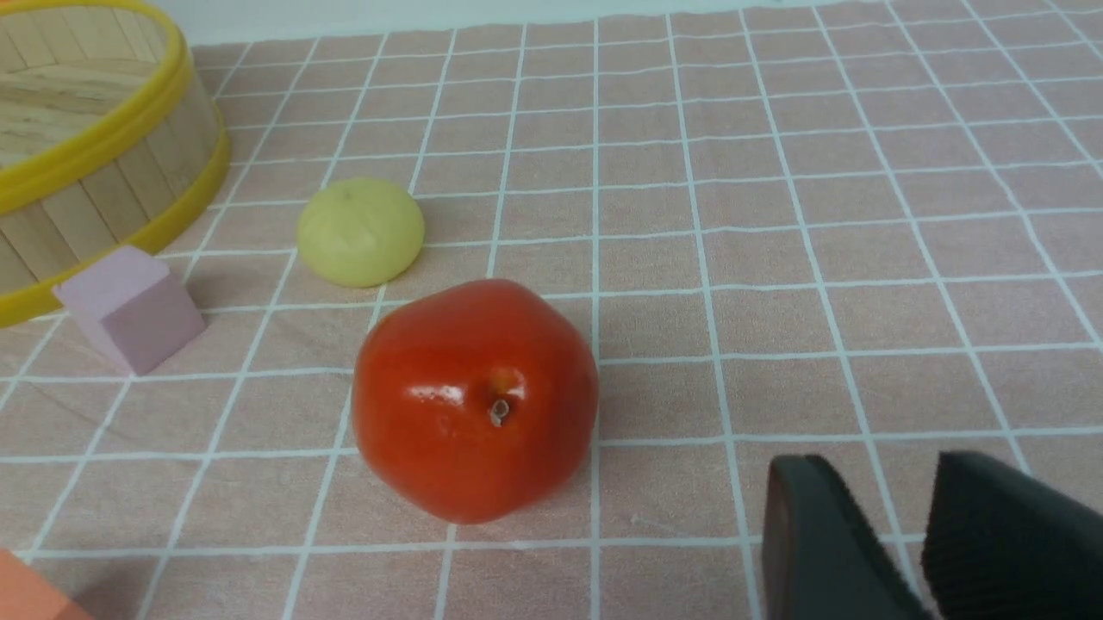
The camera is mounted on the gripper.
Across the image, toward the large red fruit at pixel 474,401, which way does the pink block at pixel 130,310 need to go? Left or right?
Right.
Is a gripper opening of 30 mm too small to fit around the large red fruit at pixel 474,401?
Yes.
